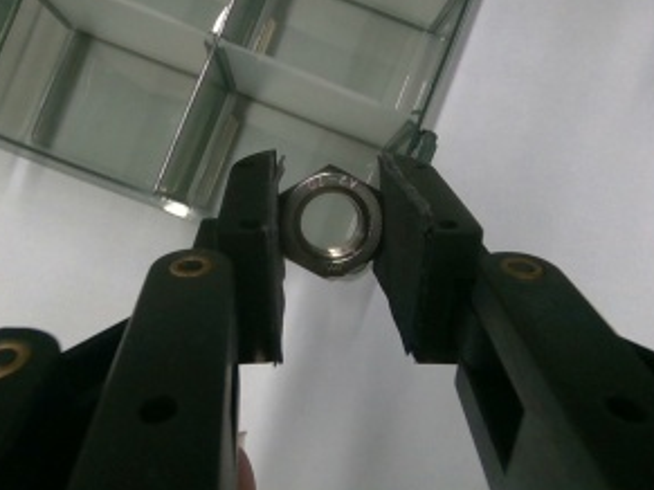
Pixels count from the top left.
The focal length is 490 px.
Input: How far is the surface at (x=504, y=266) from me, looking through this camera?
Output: about 0.083 metres
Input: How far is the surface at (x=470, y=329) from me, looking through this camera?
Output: about 0.086 metres
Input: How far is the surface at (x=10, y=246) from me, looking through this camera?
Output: about 0.172 metres
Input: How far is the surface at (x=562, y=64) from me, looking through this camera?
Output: about 0.191 metres
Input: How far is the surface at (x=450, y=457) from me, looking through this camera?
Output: about 0.183 metres
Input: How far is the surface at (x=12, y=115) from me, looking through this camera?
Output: about 0.173 metres
